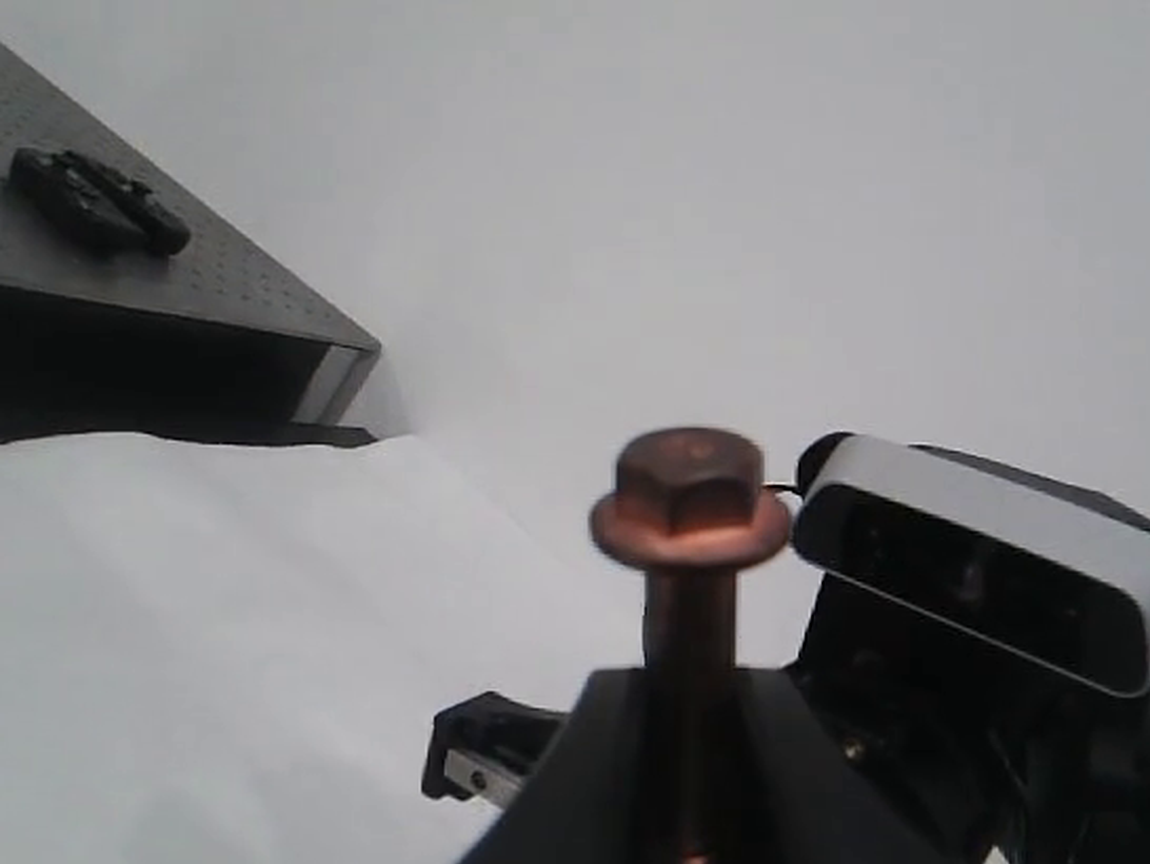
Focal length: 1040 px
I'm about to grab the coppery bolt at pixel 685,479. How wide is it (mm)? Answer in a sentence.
Edge to edge, the coppery bolt at pixel 685,479 spans 14 millimetres.
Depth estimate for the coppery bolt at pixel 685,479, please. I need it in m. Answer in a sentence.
The camera is separated from the coppery bolt at pixel 685,479 by 0.095 metres.
